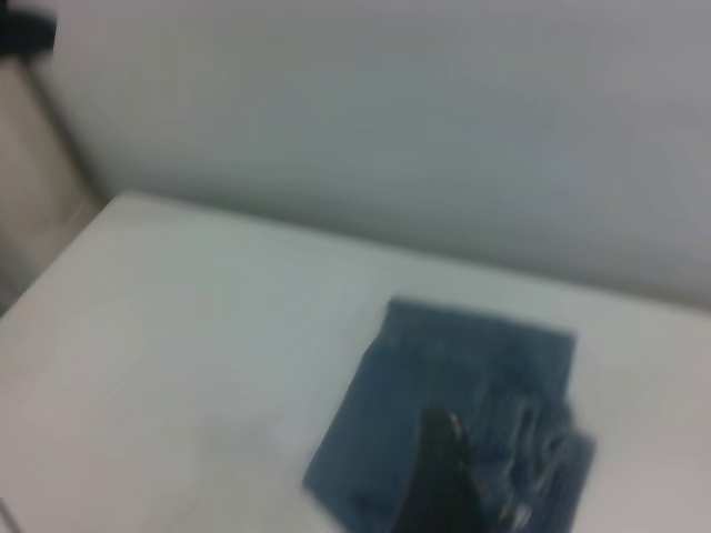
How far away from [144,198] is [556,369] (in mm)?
738

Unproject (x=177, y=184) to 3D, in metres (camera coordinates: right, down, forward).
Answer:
(-0.299, -0.152, 1.171)

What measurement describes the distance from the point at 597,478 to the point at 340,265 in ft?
1.411

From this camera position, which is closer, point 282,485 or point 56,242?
point 282,485

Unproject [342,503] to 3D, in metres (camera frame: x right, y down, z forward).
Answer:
(-0.008, 0.238, 0.699)

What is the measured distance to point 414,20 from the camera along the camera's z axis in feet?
2.342

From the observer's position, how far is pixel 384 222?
1.005 m

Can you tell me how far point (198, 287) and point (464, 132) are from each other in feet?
1.439

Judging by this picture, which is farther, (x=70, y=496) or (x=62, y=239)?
(x=62, y=239)

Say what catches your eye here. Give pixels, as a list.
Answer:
- pants (467, 422)

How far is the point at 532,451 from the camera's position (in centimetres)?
68.3

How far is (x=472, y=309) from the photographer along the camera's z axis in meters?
0.852

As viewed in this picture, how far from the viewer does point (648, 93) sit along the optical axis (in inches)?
26.41

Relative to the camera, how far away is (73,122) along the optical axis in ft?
3.770

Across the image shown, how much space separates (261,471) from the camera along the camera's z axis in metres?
0.757

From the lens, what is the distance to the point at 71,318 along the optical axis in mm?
986

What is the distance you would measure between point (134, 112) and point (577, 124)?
0.667 m
